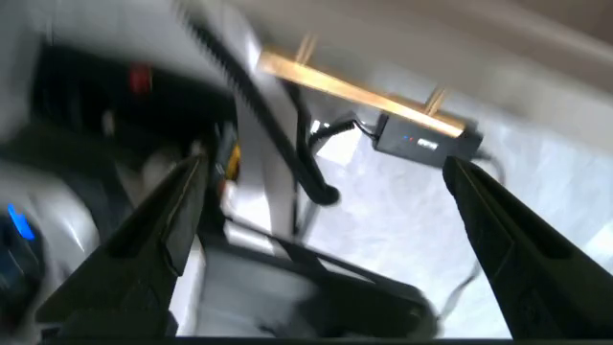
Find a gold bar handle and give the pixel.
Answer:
(364, 91)

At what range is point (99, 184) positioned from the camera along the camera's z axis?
25.8 cm

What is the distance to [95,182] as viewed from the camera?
10.13 inches

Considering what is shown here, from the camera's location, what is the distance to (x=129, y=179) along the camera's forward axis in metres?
0.267

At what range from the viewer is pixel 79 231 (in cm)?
25.3

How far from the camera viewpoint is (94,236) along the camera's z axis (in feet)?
0.854

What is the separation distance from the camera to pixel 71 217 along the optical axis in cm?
25.1

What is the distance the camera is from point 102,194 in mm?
257

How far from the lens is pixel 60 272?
0.271 metres
